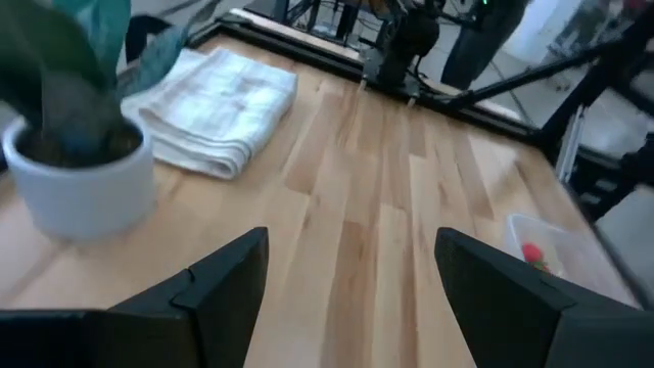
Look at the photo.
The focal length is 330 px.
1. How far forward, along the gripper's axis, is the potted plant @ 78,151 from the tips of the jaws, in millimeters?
The forward distance from the fingertips along the gripper's axis to the potted plant @ 78,151 is 147 millimeters.
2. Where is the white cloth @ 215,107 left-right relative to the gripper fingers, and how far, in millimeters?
Taken left-right from the claw, the white cloth @ 215,107 is located 162 millimeters left.
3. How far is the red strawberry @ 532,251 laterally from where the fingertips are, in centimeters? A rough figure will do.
To line the gripper up with the red strawberry @ 532,251, it needs to move 24 centimeters right.
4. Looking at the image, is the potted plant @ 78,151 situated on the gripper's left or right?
To reach the potted plant @ 78,151, the hand has to go left.
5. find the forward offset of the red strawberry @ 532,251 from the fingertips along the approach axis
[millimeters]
Along the tool axis, the red strawberry @ 532,251 sits beyond the tool tip by 256 millimeters.
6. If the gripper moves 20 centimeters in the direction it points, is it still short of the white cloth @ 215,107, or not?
Yep
